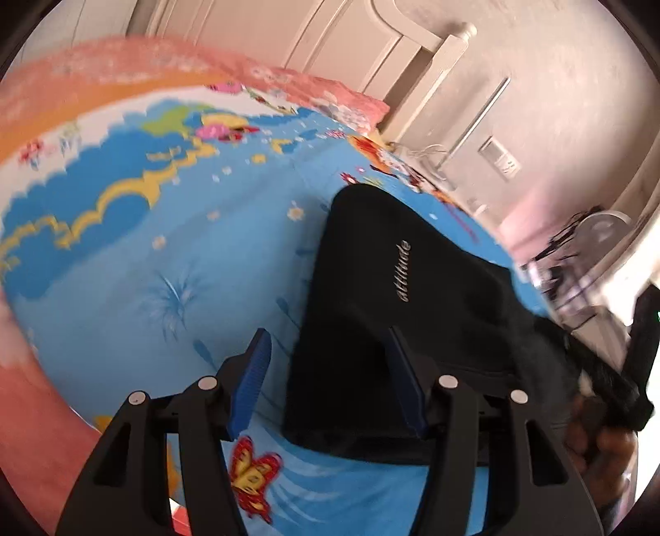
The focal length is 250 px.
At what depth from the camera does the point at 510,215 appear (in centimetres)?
83.8

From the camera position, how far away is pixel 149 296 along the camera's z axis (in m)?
0.13

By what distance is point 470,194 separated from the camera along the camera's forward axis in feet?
2.82

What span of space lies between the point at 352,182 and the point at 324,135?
16.2cm

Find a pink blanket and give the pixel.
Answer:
[124, 58]

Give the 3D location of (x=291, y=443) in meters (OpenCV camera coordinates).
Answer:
(-0.020, 0.093, 0.114)

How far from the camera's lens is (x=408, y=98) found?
2.202 ft

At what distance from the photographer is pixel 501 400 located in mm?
65

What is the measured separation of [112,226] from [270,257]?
131 millimetres

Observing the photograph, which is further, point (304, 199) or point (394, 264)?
point (304, 199)

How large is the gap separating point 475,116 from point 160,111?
868 millimetres

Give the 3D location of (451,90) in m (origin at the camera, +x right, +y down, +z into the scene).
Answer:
(0.432, -0.636, 0.645)

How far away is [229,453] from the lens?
97mm

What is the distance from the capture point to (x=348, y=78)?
69.9 centimetres

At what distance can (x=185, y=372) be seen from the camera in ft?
0.37

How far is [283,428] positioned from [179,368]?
0.06 metres

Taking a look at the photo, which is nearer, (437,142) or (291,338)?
(291,338)

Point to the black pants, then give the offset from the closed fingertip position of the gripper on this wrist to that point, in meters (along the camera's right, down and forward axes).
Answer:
[392, 297], offset (0.047, -0.016, 0.051)

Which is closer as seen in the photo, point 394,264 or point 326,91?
point 394,264

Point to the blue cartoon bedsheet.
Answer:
(165, 256)
